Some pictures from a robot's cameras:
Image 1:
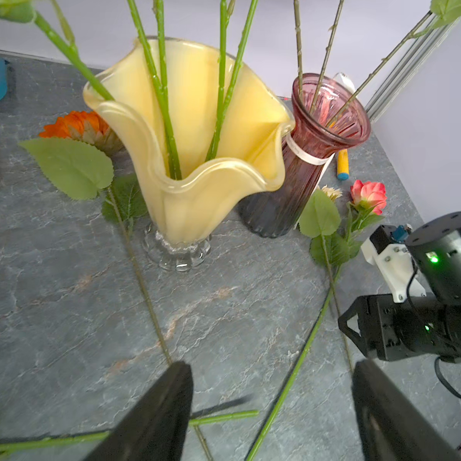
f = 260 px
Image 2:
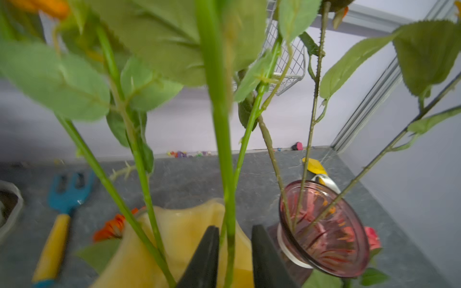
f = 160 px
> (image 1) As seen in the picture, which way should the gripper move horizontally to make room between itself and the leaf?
Right
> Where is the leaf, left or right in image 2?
Right
